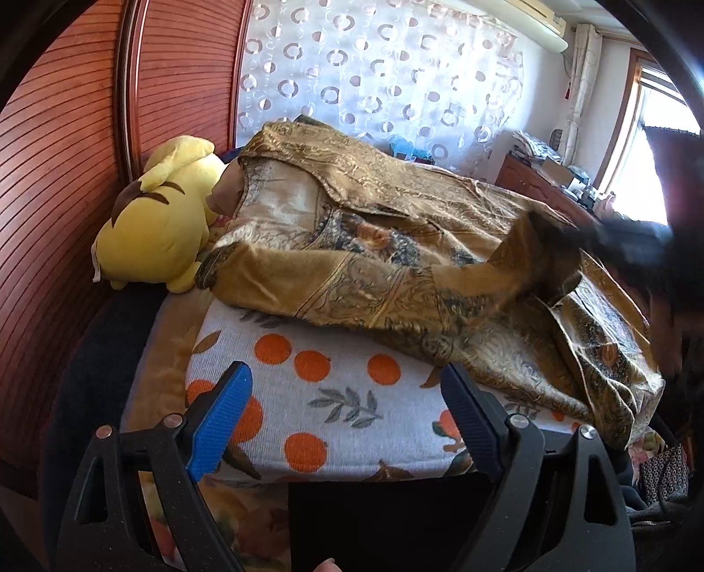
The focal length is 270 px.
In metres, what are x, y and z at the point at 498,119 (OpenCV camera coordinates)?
(1.229, -1.400, 1.575)

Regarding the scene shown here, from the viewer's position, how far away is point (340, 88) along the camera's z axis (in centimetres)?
152.7

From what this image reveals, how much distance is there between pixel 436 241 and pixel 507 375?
0.483 feet

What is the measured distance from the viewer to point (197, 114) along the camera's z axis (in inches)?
25.74

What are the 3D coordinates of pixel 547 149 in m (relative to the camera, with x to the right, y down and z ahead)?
(1.586, -1.139, 1.446)

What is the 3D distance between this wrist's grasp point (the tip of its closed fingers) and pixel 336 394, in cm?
1.7

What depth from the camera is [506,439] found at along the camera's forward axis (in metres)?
0.061

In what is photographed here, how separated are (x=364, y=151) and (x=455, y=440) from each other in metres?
0.361

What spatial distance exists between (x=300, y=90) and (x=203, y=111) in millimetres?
1198

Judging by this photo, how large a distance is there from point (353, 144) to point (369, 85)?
1755mm

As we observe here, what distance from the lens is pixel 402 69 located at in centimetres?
140.8

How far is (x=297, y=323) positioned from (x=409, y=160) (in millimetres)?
1898

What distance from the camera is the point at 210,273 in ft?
0.520

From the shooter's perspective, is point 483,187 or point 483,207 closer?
point 483,207

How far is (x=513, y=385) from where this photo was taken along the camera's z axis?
0.466 ft

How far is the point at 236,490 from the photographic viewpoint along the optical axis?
25.3cm

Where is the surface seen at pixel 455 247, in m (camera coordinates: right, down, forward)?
(0.109, -0.046, 0.250)

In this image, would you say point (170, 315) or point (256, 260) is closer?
point (256, 260)

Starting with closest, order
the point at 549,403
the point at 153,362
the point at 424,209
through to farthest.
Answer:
the point at 549,403
the point at 424,209
the point at 153,362

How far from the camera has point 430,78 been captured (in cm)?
144.1

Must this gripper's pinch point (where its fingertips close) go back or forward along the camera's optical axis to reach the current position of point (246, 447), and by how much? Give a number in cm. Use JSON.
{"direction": "back", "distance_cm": 2.7}

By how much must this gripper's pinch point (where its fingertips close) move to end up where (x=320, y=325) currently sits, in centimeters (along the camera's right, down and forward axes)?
(-1.5, -1.6, 3.1)

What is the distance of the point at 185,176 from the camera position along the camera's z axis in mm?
424

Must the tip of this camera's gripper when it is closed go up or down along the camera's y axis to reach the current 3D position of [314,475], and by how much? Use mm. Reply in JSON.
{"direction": "down", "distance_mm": 48}

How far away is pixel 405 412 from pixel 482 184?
1.553ft

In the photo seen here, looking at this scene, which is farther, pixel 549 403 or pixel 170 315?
pixel 170 315

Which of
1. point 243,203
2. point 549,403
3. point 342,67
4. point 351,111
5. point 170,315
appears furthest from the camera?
point 351,111
